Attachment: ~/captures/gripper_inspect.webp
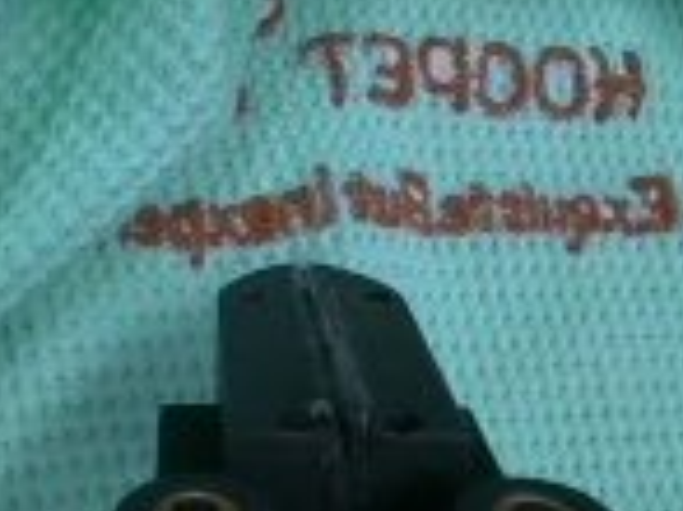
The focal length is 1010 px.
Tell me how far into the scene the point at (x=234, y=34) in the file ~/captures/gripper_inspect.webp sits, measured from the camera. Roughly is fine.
10 centimeters
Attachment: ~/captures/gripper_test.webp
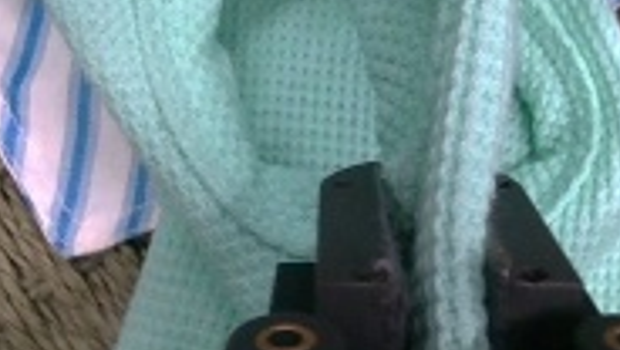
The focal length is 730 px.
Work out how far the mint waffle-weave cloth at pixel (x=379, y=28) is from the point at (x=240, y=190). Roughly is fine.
3 centimeters
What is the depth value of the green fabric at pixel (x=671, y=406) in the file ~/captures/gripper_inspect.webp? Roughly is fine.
11 centimeters
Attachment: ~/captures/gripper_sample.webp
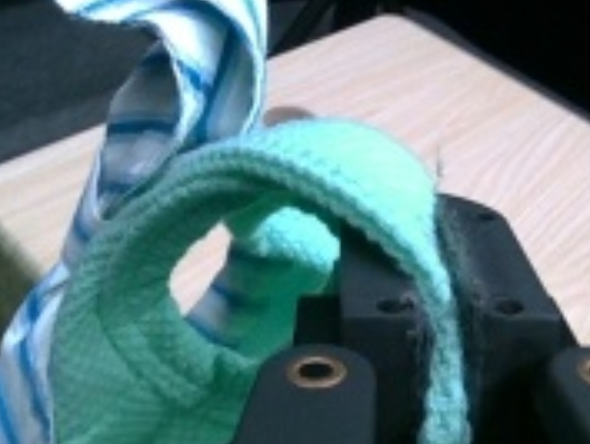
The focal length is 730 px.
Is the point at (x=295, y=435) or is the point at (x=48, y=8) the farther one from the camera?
The point at (x=48, y=8)
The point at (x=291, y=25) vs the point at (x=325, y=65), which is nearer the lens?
The point at (x=325, y=65)
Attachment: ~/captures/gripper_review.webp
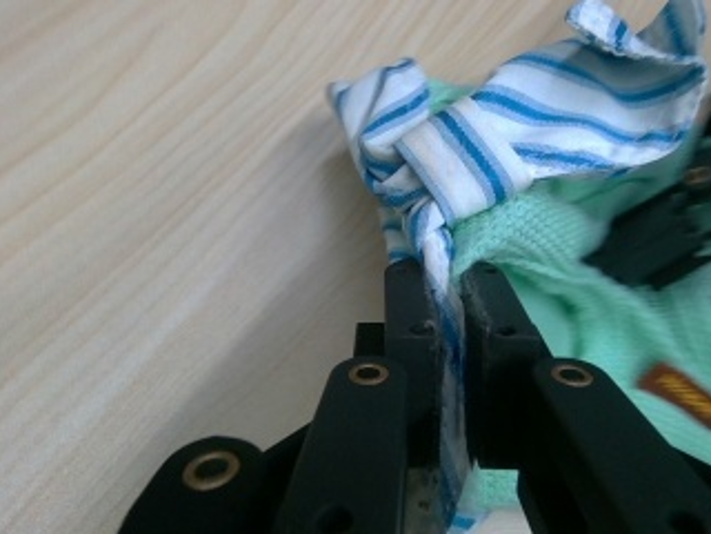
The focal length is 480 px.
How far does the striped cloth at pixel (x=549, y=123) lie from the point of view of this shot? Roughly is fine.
12 centimeters
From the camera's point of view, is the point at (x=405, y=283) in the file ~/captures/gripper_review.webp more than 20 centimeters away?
No
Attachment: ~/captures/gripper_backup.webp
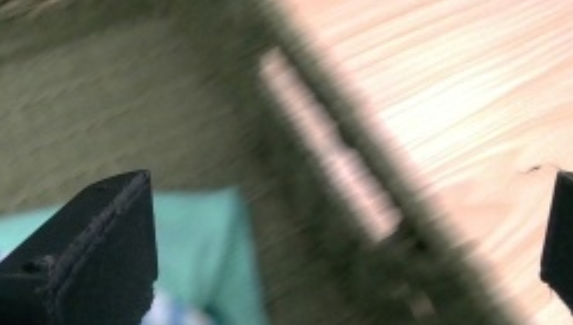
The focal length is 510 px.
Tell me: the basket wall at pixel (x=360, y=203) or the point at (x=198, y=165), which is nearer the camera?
The basket wall at pixel (x=360, y=203)
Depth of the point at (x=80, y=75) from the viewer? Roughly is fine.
28 centimeters
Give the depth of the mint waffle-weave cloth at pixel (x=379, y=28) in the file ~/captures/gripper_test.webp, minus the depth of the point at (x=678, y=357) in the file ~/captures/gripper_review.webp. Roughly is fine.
-3 centimeters
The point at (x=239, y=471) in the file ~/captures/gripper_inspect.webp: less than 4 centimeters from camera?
No
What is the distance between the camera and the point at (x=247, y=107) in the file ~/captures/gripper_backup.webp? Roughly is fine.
24 centimeters
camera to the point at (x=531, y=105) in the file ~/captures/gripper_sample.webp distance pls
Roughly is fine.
70 centimeters
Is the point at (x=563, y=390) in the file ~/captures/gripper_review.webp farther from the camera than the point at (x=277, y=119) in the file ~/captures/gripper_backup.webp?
No
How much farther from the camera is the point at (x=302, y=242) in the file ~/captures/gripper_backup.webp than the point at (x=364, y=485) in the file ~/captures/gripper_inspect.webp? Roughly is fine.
16 centimeters
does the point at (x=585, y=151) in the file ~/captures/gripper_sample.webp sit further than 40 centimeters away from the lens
Yes
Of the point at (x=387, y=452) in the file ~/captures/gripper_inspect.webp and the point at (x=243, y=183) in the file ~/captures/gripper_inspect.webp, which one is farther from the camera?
The point at (x=243, y=183) in the file ~/captures/gripper_inspect.webp
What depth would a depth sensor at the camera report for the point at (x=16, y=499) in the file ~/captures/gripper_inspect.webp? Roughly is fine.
9 centimeters
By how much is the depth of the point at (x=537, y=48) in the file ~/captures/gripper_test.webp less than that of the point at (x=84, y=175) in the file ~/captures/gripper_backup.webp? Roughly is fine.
14 centimeters
